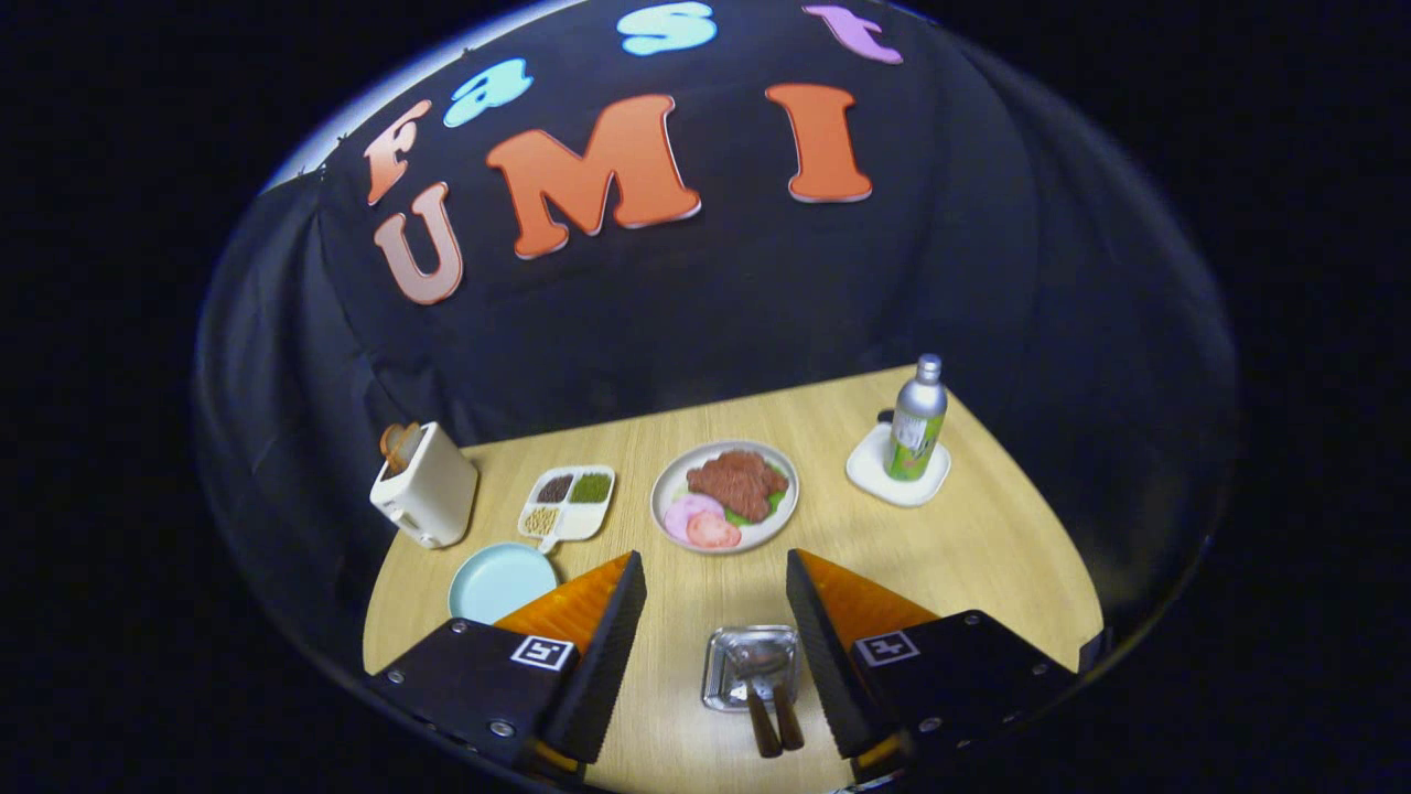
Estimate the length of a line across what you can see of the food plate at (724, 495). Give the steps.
True span ≈ 20.5 cm
Edge pixels: (650, 497), (797, 497)
Span in pixels = 797 − 650 = 147 px
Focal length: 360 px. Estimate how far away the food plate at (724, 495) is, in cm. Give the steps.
Depth = focal length × true span / span in pixels = 360 × 20.5 / 147 = 50.2 cm
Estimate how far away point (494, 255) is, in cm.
56.1
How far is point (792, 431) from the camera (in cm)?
59.3
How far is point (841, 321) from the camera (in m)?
0.657
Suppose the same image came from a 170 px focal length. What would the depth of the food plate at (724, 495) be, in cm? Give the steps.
Depth = focal length × true span / span in pixels = 170 × 20.5 / 147 = 23.7 cm
